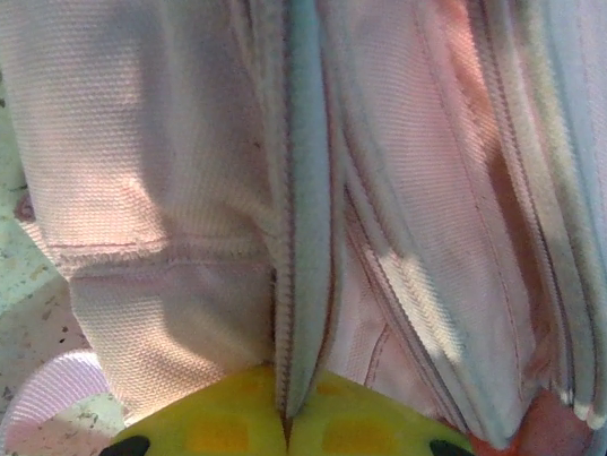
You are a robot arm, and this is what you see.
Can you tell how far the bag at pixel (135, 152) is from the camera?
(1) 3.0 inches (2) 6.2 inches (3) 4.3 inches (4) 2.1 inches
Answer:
1
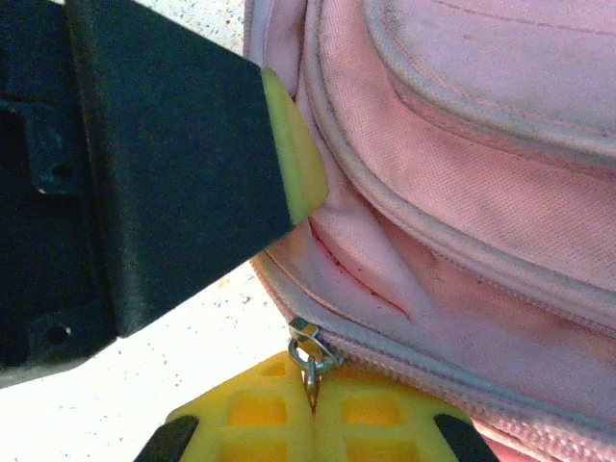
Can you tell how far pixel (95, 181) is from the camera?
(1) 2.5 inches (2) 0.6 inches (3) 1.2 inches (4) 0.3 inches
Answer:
1
